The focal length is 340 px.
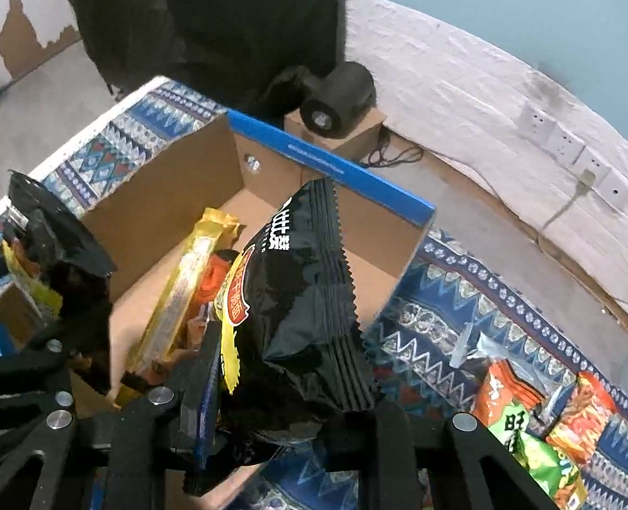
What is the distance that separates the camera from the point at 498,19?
0.497m

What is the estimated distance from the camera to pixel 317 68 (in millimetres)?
795

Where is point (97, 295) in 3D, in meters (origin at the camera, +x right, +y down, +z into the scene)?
(-0.101, 0.020, 0.134)

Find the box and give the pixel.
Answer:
(332, 172)

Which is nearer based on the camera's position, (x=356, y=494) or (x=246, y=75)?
(x=356, y=494)

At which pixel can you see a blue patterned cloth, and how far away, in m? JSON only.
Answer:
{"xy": [436, 311], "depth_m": 0.300}

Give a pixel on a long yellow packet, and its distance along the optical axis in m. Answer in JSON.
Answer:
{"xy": [190, 279], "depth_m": 0.290}

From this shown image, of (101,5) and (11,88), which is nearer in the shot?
(101,5)

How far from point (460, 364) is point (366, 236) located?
14.7 centimetres

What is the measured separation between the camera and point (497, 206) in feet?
2.753

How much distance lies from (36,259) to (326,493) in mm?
260

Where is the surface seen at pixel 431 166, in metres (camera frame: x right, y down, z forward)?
(0.345, -0.248, 0.911)

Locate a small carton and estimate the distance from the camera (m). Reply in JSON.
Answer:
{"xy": [352, 142], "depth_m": 0.827}

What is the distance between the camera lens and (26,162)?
0.944m

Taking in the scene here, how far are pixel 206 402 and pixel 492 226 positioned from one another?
0.922m

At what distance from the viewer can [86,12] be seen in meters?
0.427

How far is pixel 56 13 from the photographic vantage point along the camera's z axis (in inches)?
50.59

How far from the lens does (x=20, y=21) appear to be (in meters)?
1.095

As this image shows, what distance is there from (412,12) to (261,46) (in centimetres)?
36.7

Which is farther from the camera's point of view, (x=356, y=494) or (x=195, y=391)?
(x=356, y=494)

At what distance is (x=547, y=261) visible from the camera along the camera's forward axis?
78.1 cm
